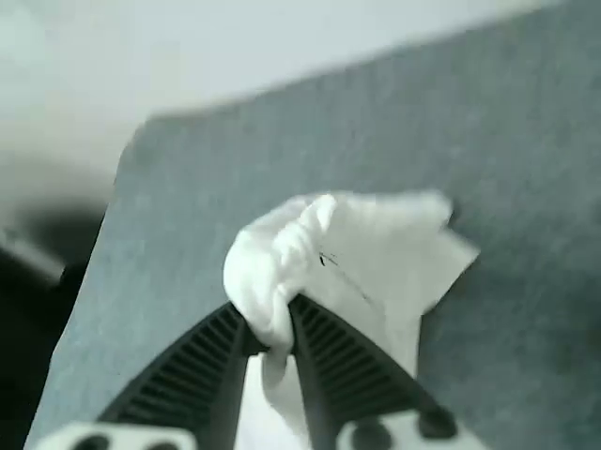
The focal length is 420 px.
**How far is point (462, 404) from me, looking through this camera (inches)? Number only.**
11.3

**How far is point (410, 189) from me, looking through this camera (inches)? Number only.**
15.0

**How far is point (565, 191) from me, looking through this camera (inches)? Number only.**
12.7

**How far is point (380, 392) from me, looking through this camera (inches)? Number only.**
3.4

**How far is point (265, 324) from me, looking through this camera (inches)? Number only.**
4.7

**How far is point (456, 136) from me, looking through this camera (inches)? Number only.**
15.2

